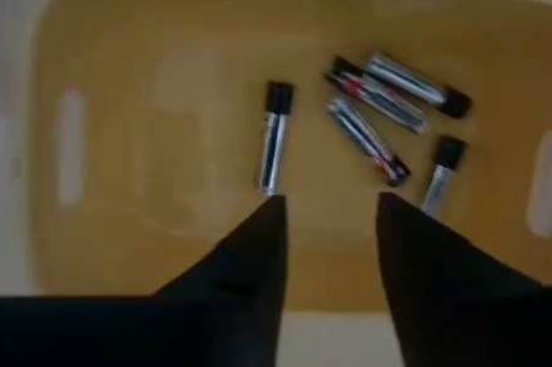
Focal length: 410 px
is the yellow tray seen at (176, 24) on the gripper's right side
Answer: no
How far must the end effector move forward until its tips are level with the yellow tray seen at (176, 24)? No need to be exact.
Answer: 0.06 m
